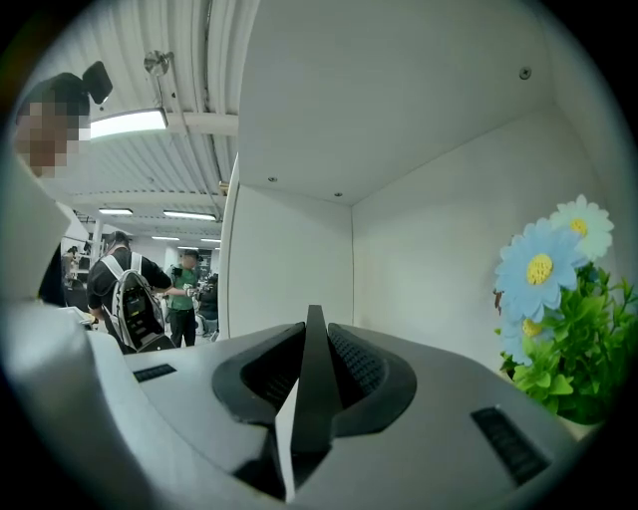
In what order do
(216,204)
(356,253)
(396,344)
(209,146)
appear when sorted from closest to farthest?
(396,344), (356,253), (209,146), (216,204)

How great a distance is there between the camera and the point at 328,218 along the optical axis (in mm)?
306

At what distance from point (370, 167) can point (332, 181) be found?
0.069 meters

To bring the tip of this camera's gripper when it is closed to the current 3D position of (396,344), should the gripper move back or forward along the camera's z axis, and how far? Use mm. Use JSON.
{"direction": "back", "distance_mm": 32}

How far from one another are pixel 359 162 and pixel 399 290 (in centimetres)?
20.2

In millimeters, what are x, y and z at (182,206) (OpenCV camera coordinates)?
(-3072, -1035, 2639)

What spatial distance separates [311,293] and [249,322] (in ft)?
0.399

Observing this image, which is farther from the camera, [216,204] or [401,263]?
[216,204]

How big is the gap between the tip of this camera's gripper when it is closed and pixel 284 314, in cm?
16.7

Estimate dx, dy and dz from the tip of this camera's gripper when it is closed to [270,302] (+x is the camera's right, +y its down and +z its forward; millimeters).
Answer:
(-77, 34, 141)

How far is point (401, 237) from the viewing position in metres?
0.219

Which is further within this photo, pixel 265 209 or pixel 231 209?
pixel 265 209

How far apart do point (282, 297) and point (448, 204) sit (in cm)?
28.7

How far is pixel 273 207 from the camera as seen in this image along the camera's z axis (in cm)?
26.6

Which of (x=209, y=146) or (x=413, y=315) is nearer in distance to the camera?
(x=413, y=315)

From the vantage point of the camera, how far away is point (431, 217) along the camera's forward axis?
173mm

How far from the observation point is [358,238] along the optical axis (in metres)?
0.311

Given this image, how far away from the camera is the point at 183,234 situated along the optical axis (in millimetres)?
3101

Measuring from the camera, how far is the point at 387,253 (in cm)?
24.3

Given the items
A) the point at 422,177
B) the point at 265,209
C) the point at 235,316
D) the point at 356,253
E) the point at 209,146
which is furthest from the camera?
the point at 209,146

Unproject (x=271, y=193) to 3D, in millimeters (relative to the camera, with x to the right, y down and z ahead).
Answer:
(-89, -111, 266)

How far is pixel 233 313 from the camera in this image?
22.1 centimetres

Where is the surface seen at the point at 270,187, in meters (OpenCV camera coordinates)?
(-0.090, -0.121, 0.261)

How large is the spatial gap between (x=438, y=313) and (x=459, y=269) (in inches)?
2.48

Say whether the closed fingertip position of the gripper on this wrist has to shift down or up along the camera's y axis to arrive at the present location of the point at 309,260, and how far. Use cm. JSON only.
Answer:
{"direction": "up", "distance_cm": 3.8}

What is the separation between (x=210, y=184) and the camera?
2.246m

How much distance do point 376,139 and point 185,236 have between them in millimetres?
4580
